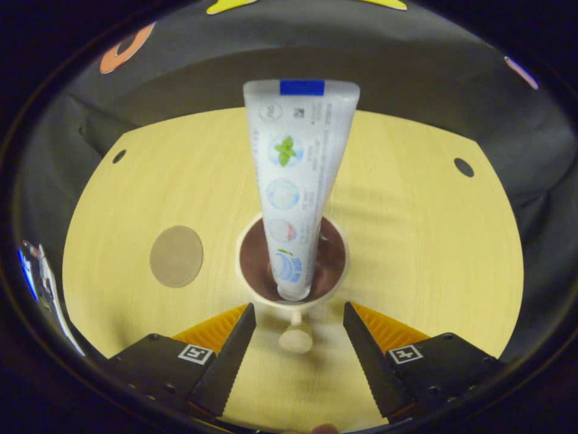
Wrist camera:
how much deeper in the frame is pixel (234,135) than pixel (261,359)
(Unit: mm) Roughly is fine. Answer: Around 157 millimeters.
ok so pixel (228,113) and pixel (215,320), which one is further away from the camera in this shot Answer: Pixel (228,113).
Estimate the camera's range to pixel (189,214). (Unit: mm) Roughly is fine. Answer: Around 253 millimeters.
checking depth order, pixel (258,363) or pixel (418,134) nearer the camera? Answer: Pixel (258,363).
